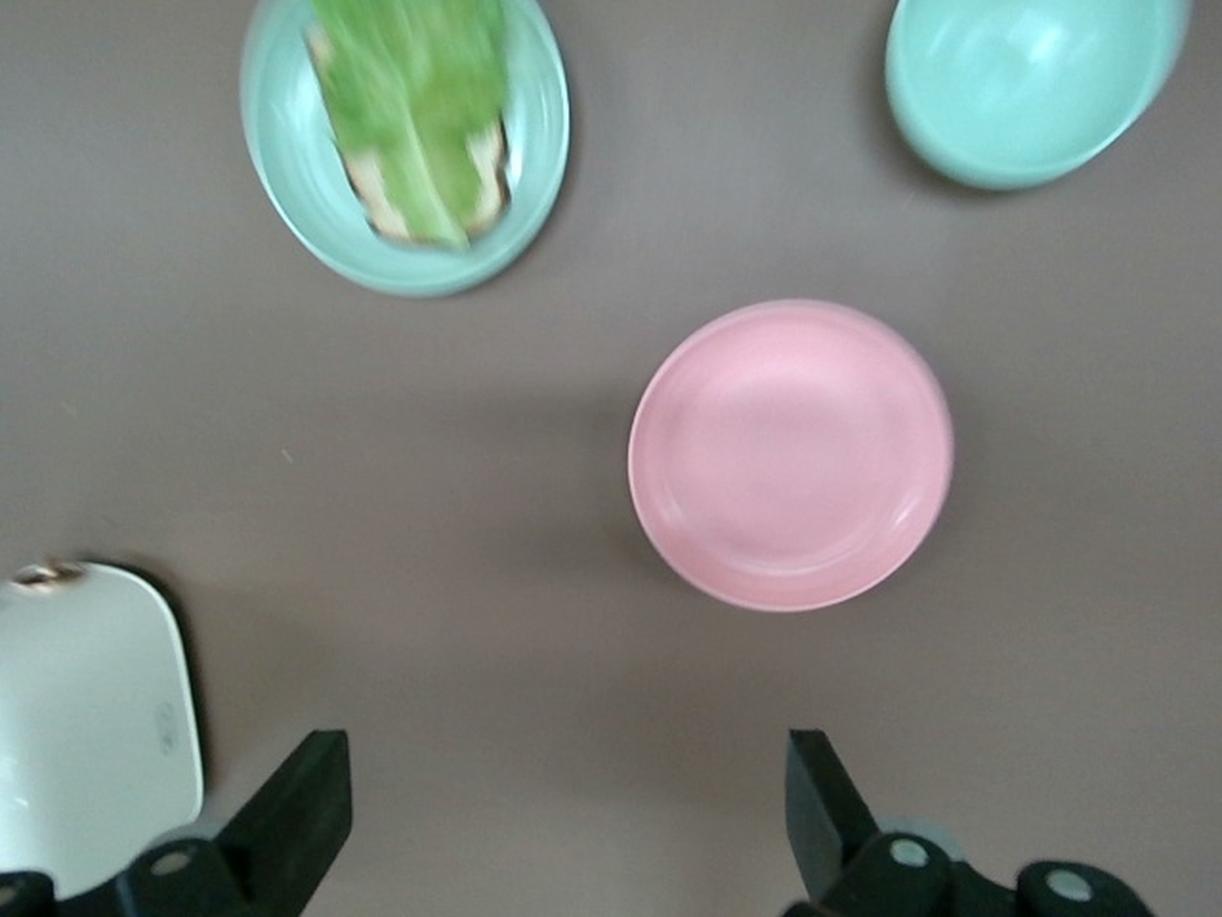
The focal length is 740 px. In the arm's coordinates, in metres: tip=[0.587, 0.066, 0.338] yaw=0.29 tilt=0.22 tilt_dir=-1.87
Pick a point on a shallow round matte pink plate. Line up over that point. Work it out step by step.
Shallow round matte pink plate: pixel (791, 447)
Spot straight below the gripper: (662, 429)
Error right in the image ≈ 0.083 m
Error up in the image ≈ -0.013 m
Image right, in the arm's axes = (cos(yaw), sin(yaw)) = (cos(0.29), sin(0.29)) = (0.958, 0.286)
Image up, in the arm's axes = (-sin(yaw), cos(yaw)) = (-0.286, 0.958)
Move = error right * image right + error up * image up = 0.083 * (0.958, 0.286) + (-0.013) * (-0.286, 0.958) = (0.083, 0.011) m
Target = tip + move = (0.587, 0.066) + (0.083, 0.011) = (0.670, 0.077) m
Distance to move = sqrt(0.083^2 + 0.011^2) = 0.084 m
Already lined up (within 0.02 m)? 0.084 >= 0.02, so no
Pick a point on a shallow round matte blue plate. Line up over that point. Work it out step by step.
Shallow round matte blue plate: pixel (1007, 90)
Spot straight below the gripper: (662, 429)
Error right in the image ≈ 0.194 m
Error up in the image ≈ 0.197 m
Image right, in the arm's axes = (cos(yaw), sin(yaw)) = (cos(0.29), sin(0.29)) = (0.958, 0.286)
Image up, in the arm's axes = (-sin(yaw), cos(yaw)) = (-0.286, 0.958)
Move = error right * image right + error up * image up = 0.194 * (0.958, 0.286) + 0.197 * (-0.286, 0.958) = (0.130, 0.244) m
Target = tip + move = (0.587, 0.066) + (0.130, 0.244) = (0.717, 0.310) m
Distance to move = sqrt(0.130^2 + 0.244^2) = 0.276 m
Already lined up (within 0.02 m)? 0.276 >= 0.02, so no
